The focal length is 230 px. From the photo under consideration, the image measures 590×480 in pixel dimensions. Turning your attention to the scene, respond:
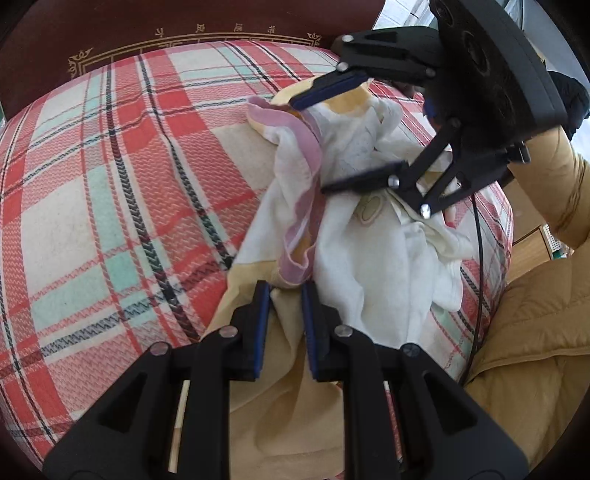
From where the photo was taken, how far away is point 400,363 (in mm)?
62

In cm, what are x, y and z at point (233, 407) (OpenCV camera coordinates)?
(-2.6, 8.6, 8.7)

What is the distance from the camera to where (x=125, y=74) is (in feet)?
0.60

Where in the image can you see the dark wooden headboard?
(206, 22)

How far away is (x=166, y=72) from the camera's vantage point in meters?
0.20

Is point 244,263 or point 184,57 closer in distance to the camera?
point 244,263

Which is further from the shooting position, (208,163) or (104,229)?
(208,163)

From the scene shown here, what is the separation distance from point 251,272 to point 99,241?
0.334 feet

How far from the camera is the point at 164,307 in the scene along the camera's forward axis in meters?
0.11

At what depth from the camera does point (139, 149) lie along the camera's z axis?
0.14 metres

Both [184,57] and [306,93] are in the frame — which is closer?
[306,93]

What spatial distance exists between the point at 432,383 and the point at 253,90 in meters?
0.29

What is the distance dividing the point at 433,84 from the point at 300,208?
4.70 inches

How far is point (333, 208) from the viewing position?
0.14m

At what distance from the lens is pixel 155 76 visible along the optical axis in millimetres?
193

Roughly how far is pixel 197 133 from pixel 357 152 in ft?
0.43

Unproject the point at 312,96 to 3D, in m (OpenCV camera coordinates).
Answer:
(0.018, -0.092, 0.133)

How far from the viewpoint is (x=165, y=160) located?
0.15 m
